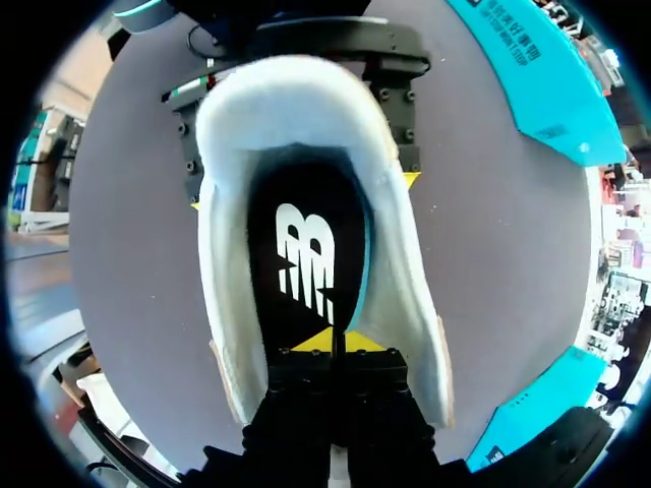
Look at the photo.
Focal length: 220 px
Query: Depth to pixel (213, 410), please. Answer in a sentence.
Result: Pixel (213, 410) is at a depth of 6.1 inches.
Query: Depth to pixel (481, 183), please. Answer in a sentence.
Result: Pixel (481, 183) is at a depth of 6.4 inches.
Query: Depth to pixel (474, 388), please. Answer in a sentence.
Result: Pixel (474, 388) is at a depth of 7.4 inches.
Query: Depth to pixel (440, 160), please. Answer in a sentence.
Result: Pixel (440, 160) is at a depth of 6.2 inches.
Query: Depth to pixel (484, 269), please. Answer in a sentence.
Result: Pixel (484, 269) is at a depth of 6.8 inches.
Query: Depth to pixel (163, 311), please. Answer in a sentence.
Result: Pixel (163, 311) is at a depth of 5.6 inches.
